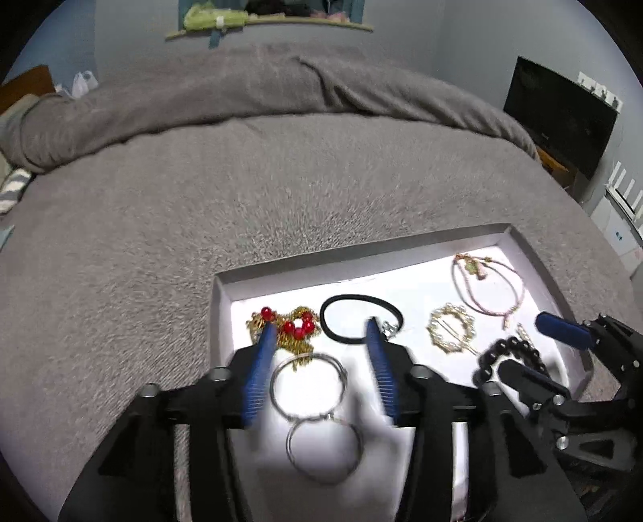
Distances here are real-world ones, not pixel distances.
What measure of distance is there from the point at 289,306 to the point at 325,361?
4.9 centimetres

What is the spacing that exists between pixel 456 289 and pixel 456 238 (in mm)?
47

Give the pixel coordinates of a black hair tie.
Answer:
[360,321]

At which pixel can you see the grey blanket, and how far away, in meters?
(241, 193), 0.267 meters

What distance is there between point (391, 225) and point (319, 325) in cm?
12.9

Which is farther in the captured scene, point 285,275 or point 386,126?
point 386,126

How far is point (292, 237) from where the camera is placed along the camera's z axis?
224mm

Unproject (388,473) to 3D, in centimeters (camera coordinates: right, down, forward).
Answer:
(4.2, 12.9, 10.9)

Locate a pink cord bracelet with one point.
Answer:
(488, 281)

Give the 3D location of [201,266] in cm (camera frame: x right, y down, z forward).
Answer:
(-10.7, 0.1, 20.1)

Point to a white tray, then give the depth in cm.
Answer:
[415, 288], 19.6 cm

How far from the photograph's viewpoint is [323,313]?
0.586 feet

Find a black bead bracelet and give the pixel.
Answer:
(512, 350)

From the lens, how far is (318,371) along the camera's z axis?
153 mm

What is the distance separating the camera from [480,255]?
219 mm

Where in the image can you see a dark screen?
(563, 117)

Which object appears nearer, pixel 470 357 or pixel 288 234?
pixel 470 357

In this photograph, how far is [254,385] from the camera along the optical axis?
0.262 ft

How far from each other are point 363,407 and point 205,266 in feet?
0.557

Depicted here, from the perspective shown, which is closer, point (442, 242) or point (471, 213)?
point (442, 242)

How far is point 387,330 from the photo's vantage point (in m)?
0.173

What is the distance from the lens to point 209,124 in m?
0.412

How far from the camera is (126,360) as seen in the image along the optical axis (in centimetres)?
13.9
